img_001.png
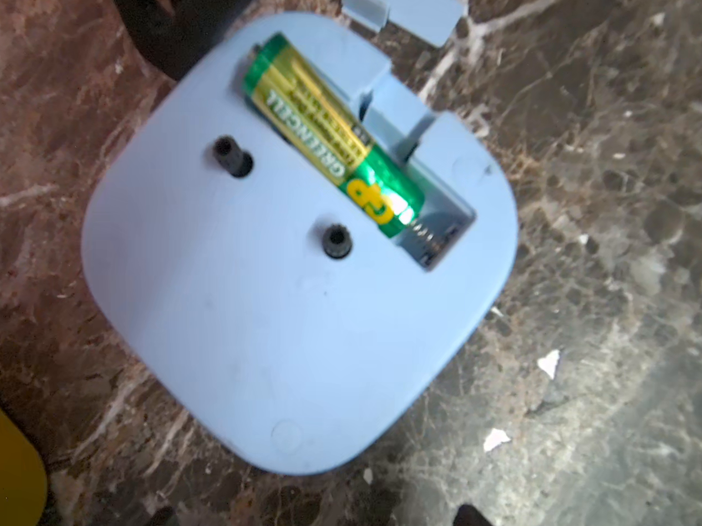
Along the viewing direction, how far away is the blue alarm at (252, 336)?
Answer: Roughly 0.083 meters
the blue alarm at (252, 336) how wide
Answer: Roughly 0.086 meters
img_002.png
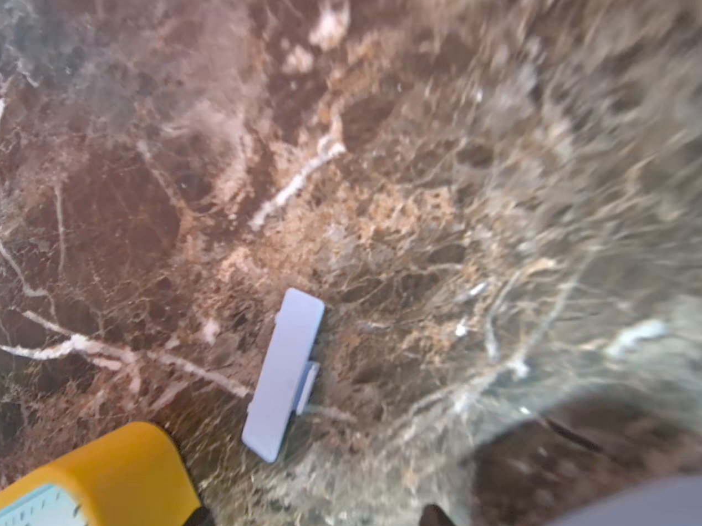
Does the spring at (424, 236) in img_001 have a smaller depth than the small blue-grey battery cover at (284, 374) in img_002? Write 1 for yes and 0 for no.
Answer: 1
